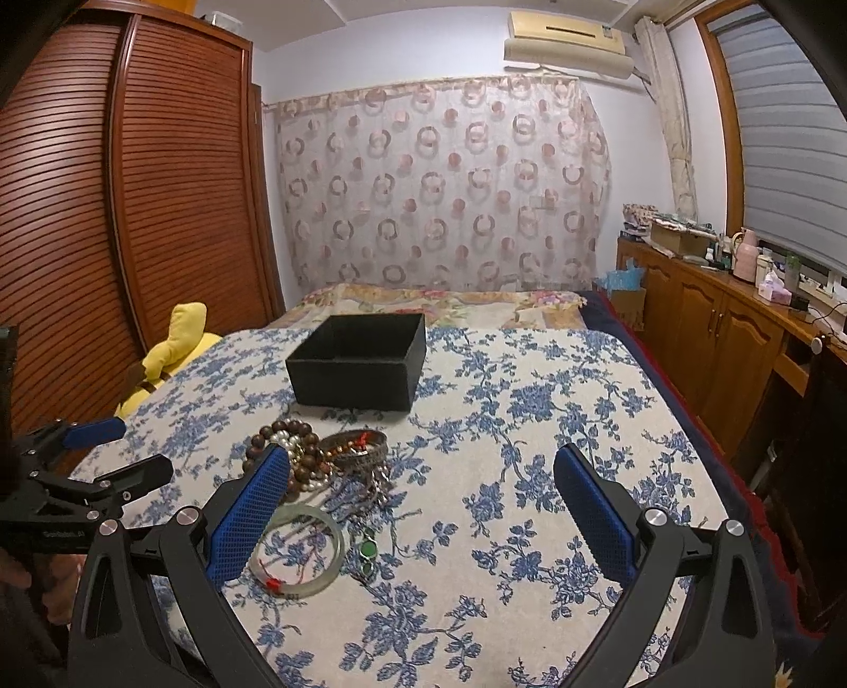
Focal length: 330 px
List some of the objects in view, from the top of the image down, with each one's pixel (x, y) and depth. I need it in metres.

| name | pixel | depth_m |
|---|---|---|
| cardboard box | [681, 243] | 1.192 |
| cardboard box | [629, 305] | 1.604 |
| yellow plush toy | [187, 340] | 0.638 |
| wooden cabinet | [692, 348] | 1.150 |
| black box | [371, 361] | 0.301 |
| silver bangle | [285, 514] | 0.213 |

